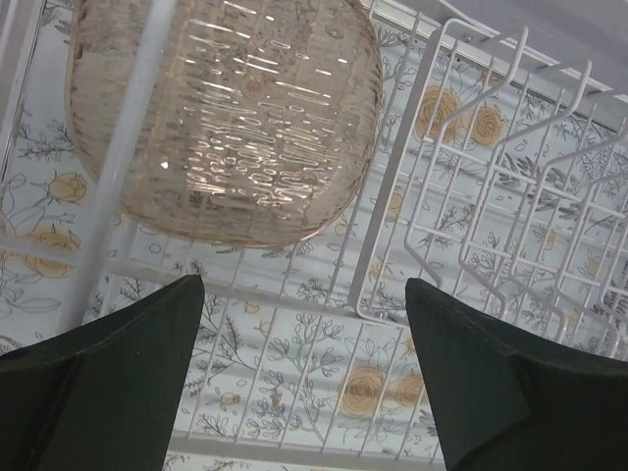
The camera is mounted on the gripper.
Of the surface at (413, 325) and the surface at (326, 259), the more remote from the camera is the surface at (326, 259).
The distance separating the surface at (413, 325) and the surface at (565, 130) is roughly 0.25 m.
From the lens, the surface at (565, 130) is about 0.29 m away.
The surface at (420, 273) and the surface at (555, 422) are 0.22 m apart.
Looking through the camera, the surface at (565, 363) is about 0.07 m away.
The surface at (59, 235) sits 0.22 m from the camera.
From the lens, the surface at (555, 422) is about 0.06 m away.
